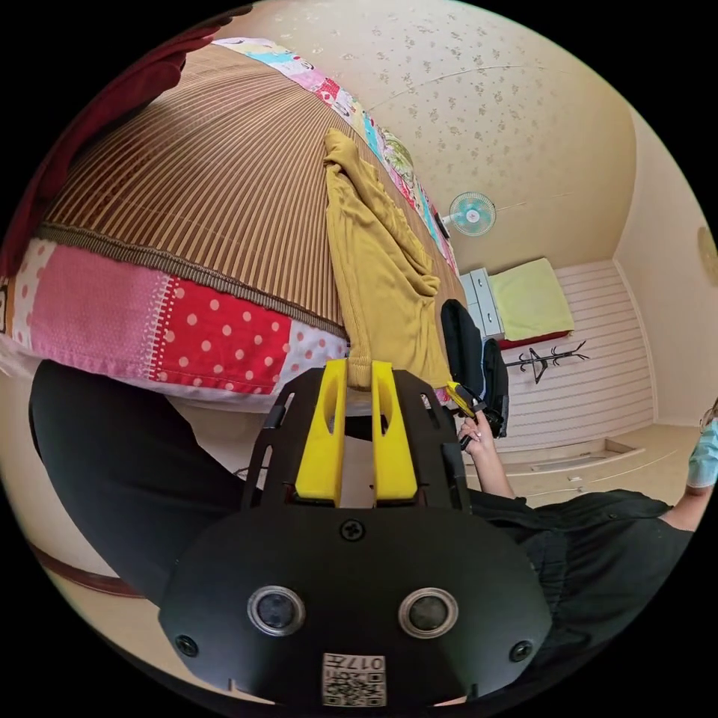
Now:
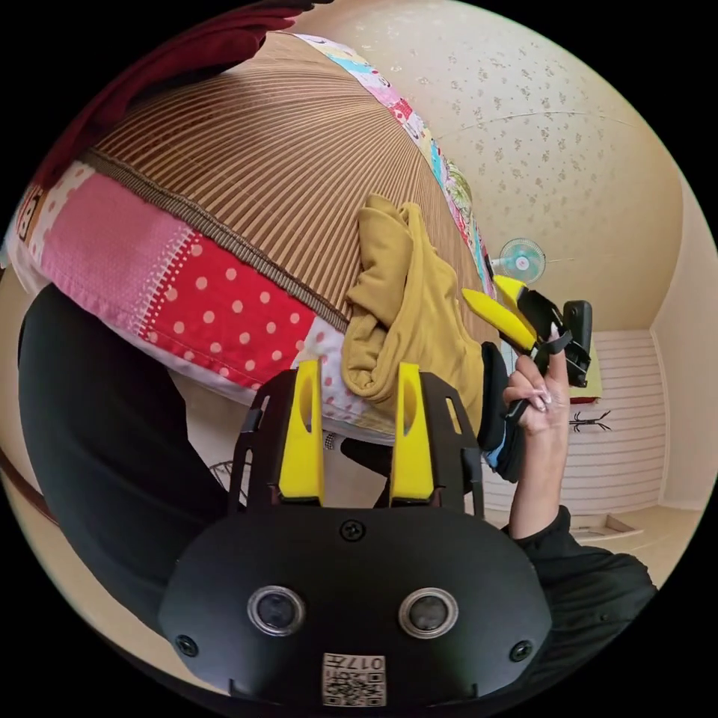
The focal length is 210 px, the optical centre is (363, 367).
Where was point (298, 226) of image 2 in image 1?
[258, 245]
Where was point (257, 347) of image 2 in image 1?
[251, 358]
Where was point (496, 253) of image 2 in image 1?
[445, 210]
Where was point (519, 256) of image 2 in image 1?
[468, 209]
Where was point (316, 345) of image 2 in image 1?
[299, 344]
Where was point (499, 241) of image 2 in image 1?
[447, 198]
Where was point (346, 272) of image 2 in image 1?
[308, 273]
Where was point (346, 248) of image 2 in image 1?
[303, 251]
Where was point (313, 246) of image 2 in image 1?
[274, 259]
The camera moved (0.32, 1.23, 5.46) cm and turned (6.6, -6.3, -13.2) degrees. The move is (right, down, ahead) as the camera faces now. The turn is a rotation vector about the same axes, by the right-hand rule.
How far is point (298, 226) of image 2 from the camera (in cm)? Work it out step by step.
Match in image 1: (258, 245)
Lens distortion: too large to triangulate
Estimated depth: about 24.2 cm
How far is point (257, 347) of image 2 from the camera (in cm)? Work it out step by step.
Match in image 1: (251, 358)
Lens distortion: too large to triangulate
Estimated depth: about 22.3 cm
